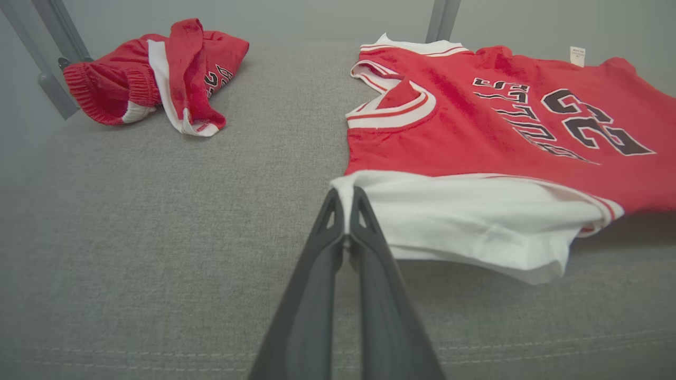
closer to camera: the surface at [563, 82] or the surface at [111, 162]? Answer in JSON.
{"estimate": "surface at [111, 162]"}
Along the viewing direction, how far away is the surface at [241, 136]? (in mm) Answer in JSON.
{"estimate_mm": 226}
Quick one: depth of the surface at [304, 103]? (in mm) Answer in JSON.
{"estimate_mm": 264}
